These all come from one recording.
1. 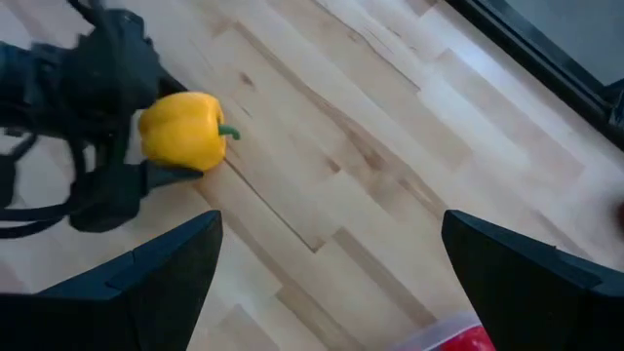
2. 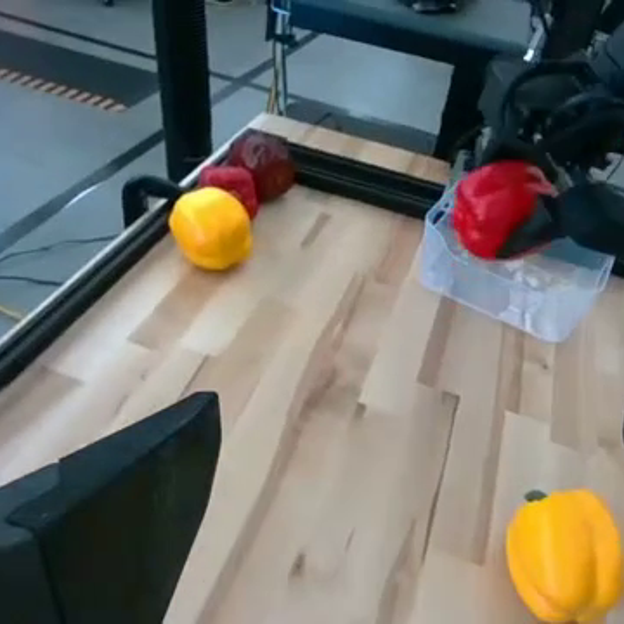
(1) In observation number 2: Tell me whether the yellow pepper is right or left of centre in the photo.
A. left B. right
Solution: B. right
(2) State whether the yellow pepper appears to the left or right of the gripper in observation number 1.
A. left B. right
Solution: A. left
